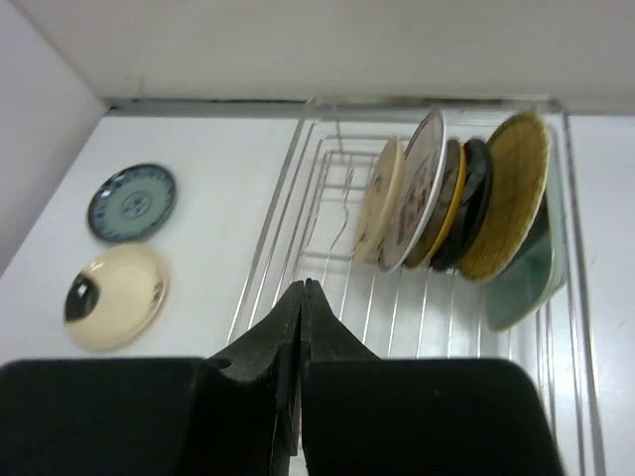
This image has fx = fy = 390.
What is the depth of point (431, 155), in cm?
37.8
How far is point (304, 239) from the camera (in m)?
0.531
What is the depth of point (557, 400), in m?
0.383
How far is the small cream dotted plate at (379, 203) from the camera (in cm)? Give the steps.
Actual size ≈ 13.5 cm
Edges: (361, 261), (397, 138)
Apparent size = √((397 − 361)² + (261 − 138)²) = 128 px
Depth = focal length × actual size ÷ apparent size = 390 × 13.5 ÷ 128 = 41.1 cm
